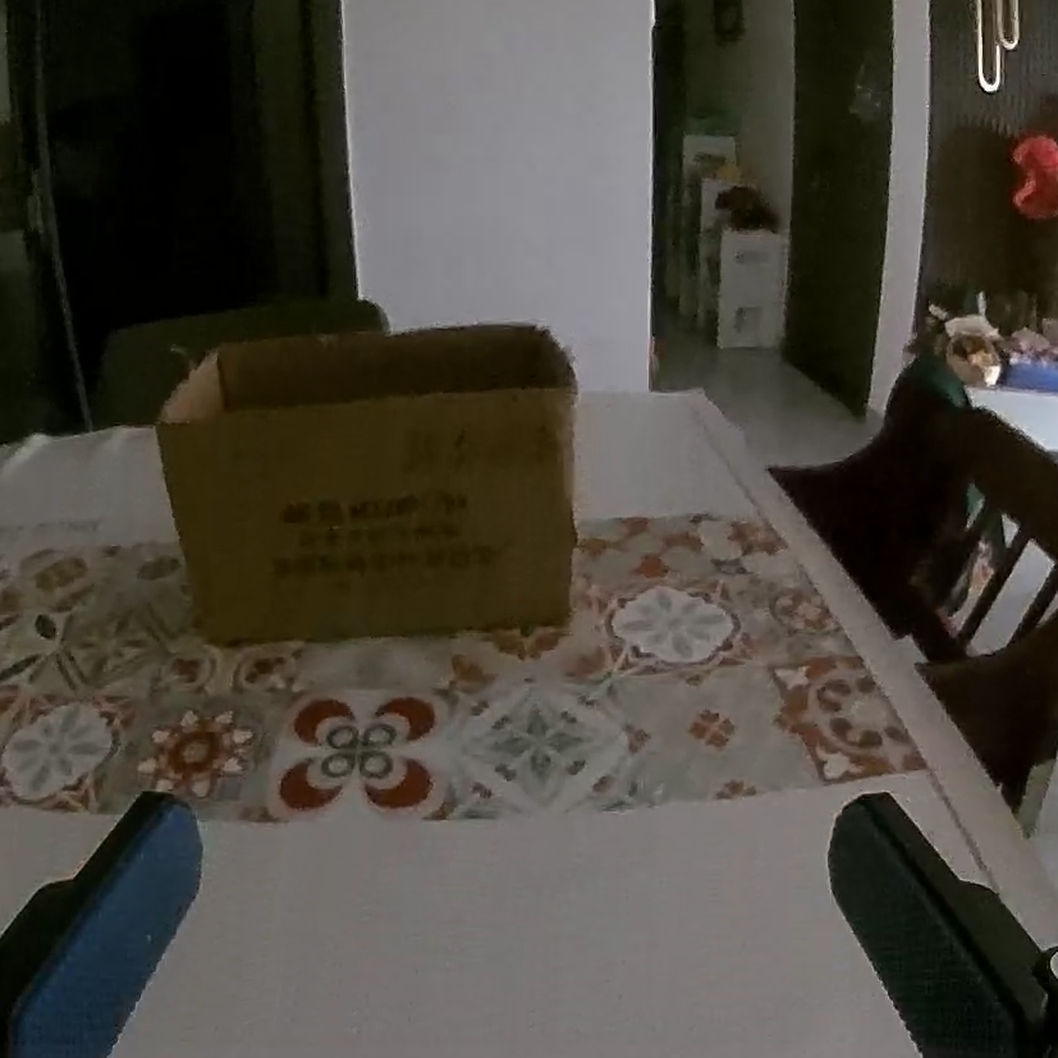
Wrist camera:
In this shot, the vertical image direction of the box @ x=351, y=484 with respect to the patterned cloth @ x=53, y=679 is up.
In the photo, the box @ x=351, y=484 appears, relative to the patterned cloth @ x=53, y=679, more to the right.
